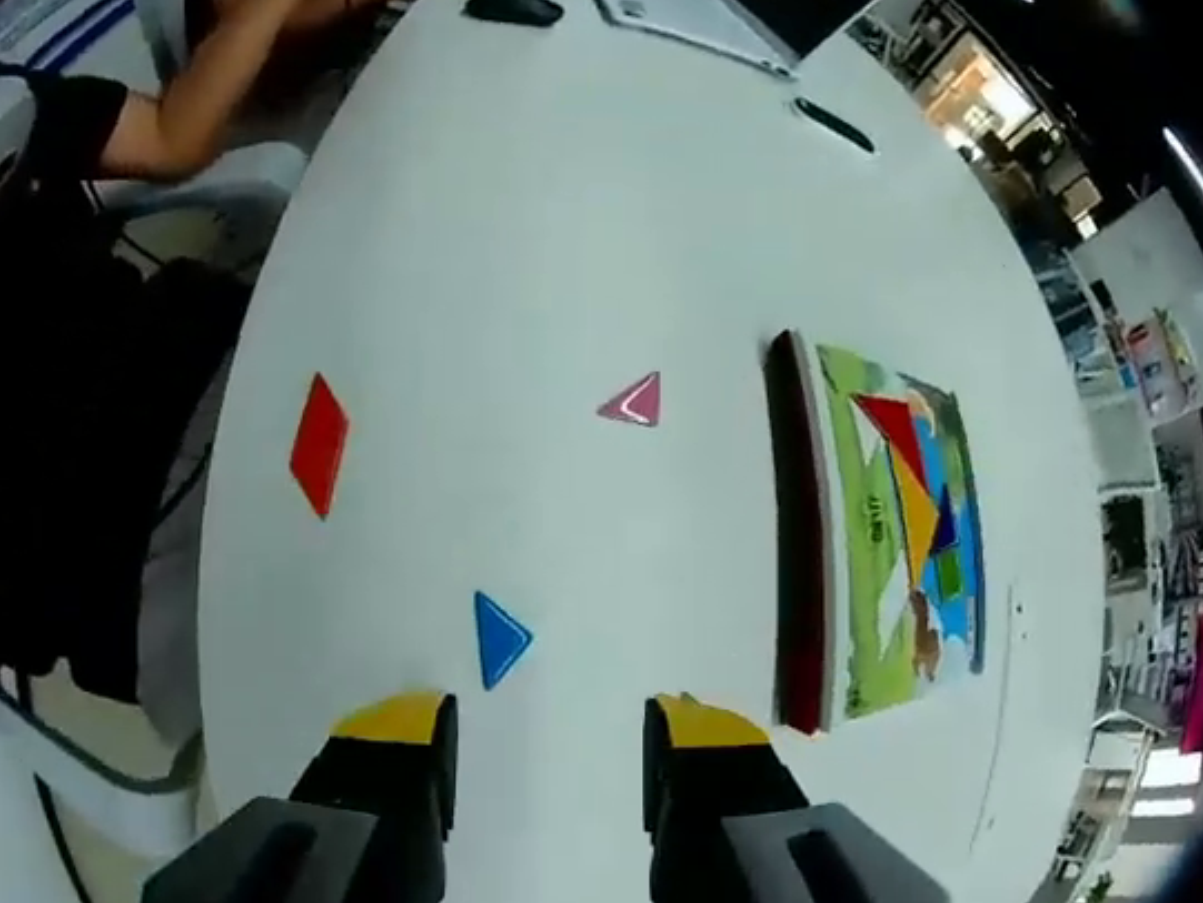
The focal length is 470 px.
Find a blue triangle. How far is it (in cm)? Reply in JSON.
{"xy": [501, 637], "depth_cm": 18.0}
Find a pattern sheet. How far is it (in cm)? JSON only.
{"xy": [899, 528], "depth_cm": 20.5}
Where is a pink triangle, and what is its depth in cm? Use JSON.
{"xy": [634, 403], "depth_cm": 21.5}
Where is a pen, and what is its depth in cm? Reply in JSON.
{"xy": [832, 123], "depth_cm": 34.3}
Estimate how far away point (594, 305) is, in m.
0.224
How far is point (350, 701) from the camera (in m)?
0.162
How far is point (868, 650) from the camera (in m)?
0.183
